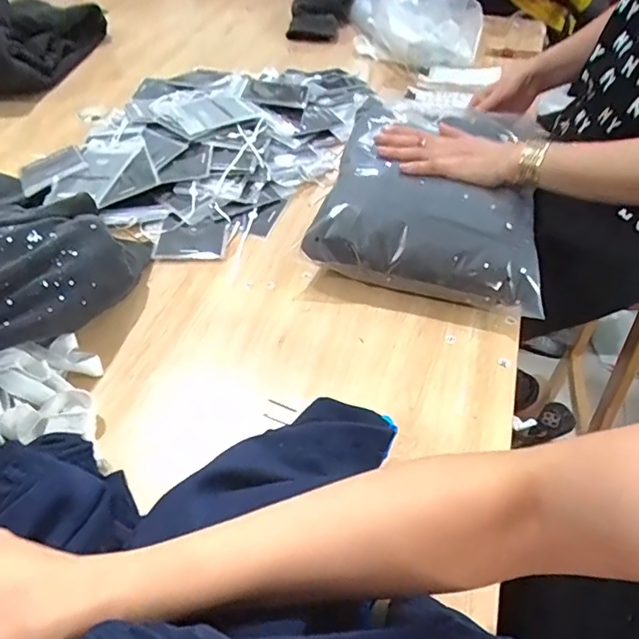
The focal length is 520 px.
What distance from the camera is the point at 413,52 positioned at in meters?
0.88

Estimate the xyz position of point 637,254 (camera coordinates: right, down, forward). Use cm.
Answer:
(39.1, -7.9, 63.6)

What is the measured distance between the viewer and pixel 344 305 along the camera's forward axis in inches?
23.16

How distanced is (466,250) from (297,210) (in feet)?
0.82

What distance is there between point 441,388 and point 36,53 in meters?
0.86

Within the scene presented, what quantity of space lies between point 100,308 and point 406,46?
0.68 meters

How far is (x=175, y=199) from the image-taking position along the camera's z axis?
0.67m

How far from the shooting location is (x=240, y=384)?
0.52 m

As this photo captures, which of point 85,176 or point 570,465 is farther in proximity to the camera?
point 85,176

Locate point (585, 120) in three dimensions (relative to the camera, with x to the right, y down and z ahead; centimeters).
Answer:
(34.9, -26.1, 67.9)

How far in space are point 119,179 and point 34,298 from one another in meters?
0.26

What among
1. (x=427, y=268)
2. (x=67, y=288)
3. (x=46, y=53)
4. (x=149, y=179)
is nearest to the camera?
(x=67, y=288)

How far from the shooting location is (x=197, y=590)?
0.775ft

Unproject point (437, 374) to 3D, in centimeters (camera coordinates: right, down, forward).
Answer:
(12.0, 5.6, 52.7)

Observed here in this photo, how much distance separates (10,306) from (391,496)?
1.197 ft

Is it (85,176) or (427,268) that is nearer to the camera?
(427,268)

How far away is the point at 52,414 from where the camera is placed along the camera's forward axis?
48.6 centimetres

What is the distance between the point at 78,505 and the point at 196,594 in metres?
0.15

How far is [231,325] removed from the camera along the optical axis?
1.872 feet

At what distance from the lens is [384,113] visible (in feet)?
2.39

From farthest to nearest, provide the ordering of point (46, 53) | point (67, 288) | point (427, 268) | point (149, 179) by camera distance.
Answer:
point (46, 53), point (149, 179), point (427, 268), point (67, 288)

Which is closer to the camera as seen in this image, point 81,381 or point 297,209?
point 81,381

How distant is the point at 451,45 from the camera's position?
0.92m
